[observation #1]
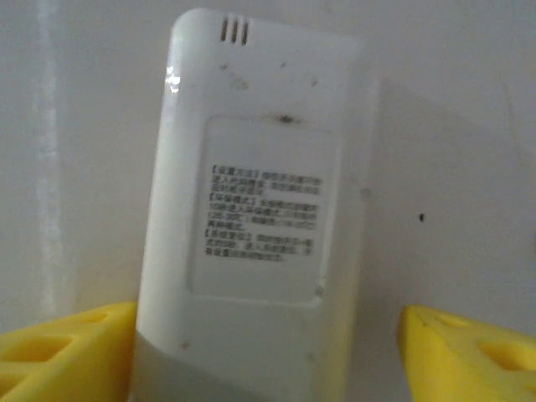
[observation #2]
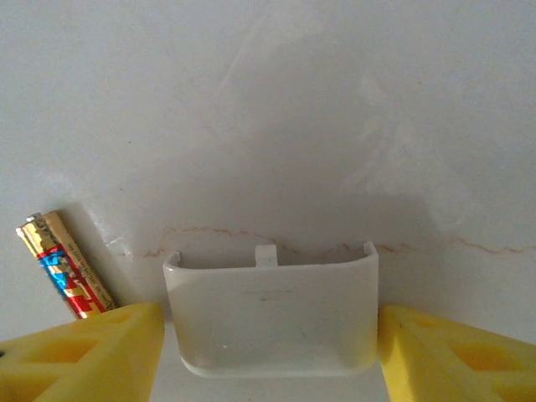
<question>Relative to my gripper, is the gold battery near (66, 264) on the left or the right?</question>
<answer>With the gripper as reference, the gold battery near (66, 264) sits to the left.</answer>
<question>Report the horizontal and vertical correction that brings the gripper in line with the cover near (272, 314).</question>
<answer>For a straight-on approach to the cover near (272, 314), shift the end effector 0.000 meters to the right and 0.015 meters up.</answer>
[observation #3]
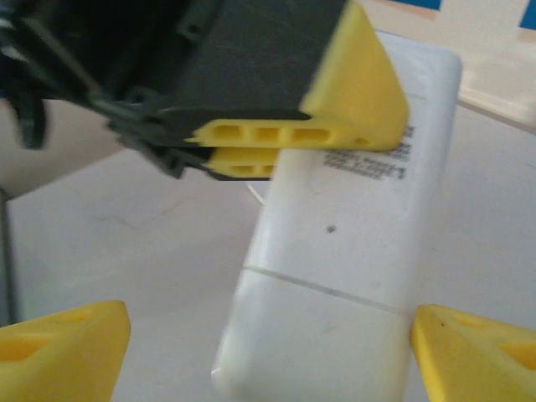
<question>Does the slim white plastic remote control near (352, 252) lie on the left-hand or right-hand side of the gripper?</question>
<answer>To bring the tool in line with the slim white plastic remote control near (352, 252), nudge it right.</answer>
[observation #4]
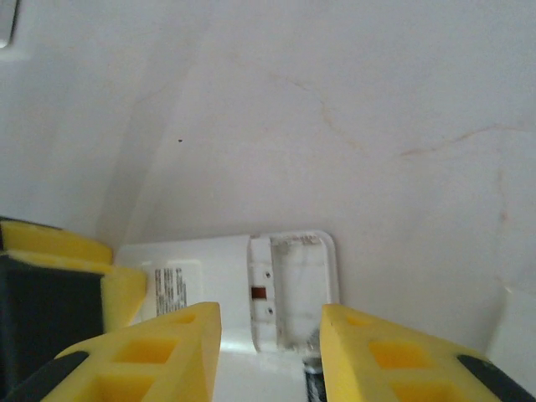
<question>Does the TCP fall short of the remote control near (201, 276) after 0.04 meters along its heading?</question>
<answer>yes</answer>
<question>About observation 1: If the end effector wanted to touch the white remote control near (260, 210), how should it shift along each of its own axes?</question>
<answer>For the jaws to reach the white remote control near (260, 210), they need to travel 0.003 meters to the left, 0.035 meters up and 0.001 meters back.</answer>
